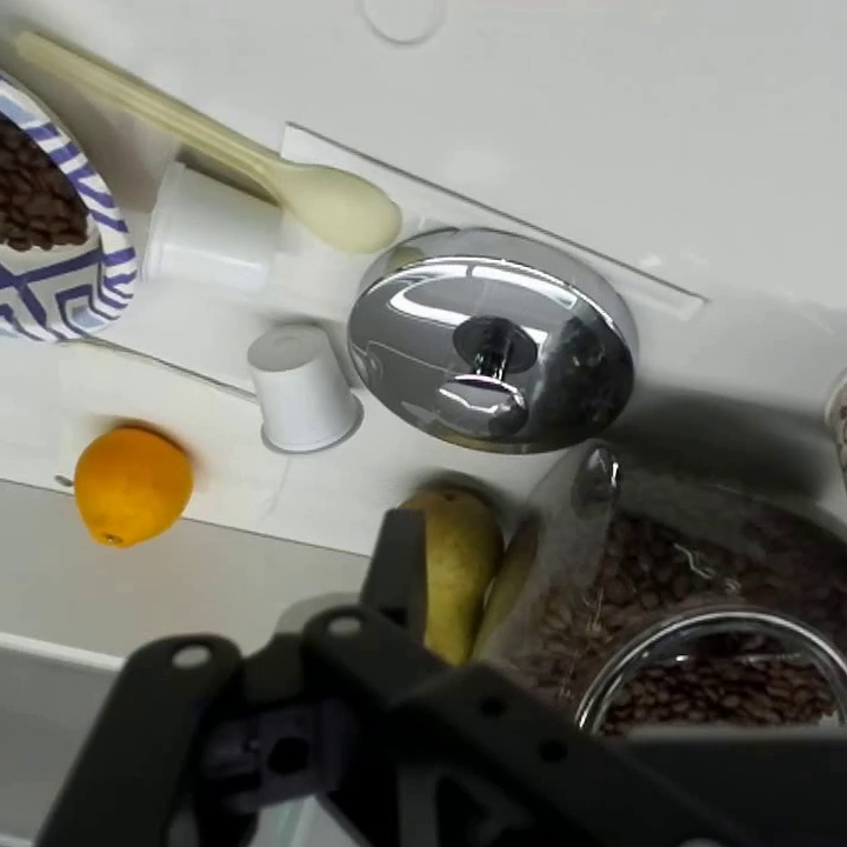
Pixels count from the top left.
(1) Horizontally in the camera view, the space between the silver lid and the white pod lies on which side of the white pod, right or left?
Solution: Right
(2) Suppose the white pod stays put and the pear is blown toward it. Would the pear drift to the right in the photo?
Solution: No
